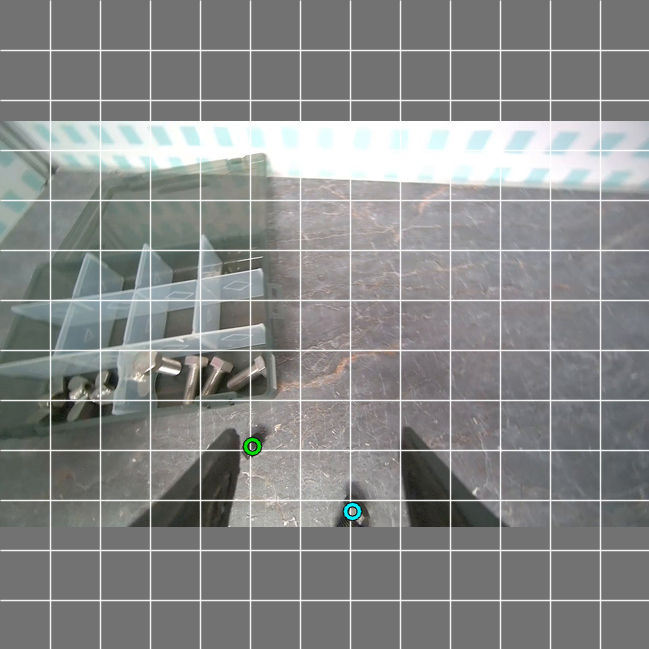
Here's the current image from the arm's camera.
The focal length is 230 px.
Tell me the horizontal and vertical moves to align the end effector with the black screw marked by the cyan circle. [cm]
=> Right by 3.1 centimetres / down by 14.6 centimetres
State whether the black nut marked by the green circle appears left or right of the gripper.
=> Left
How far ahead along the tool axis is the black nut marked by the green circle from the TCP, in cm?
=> About 8.4 centimetres
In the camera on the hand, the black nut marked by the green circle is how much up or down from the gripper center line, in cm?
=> Down by 12.1 centimetres
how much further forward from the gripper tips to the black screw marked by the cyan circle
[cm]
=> About 4.4 centimetres
